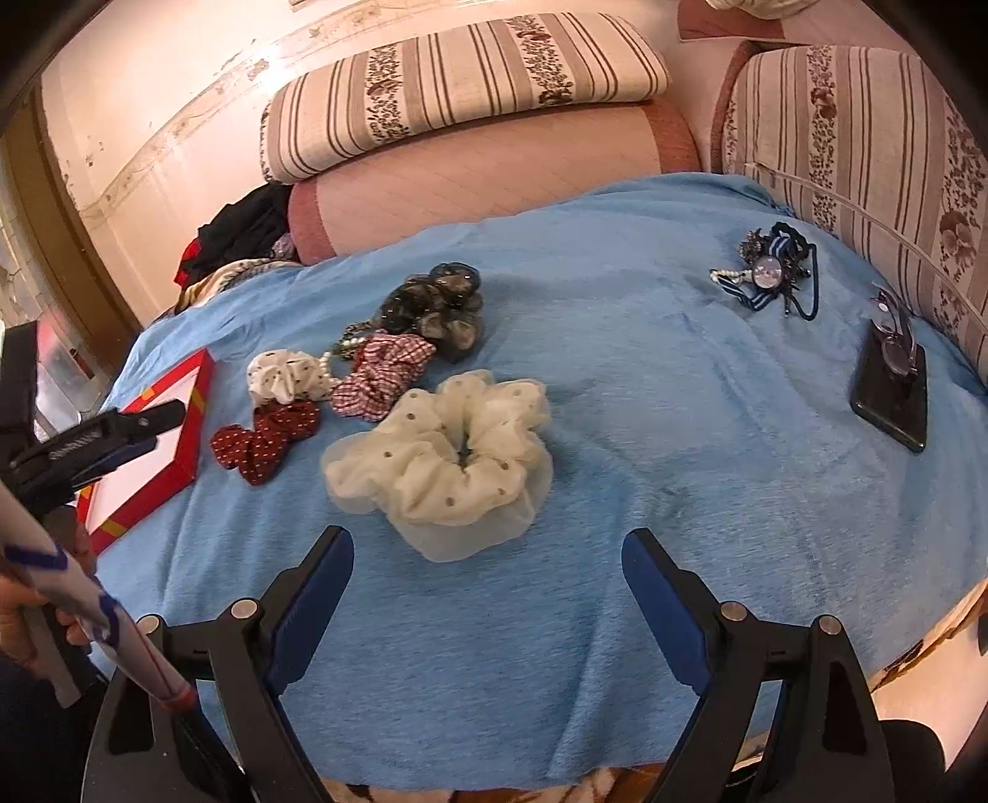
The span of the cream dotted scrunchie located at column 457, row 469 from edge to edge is 0.11 m.
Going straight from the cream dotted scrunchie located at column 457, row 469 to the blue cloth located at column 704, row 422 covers 0.15 m.
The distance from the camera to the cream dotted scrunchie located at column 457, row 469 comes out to 0.19 m.
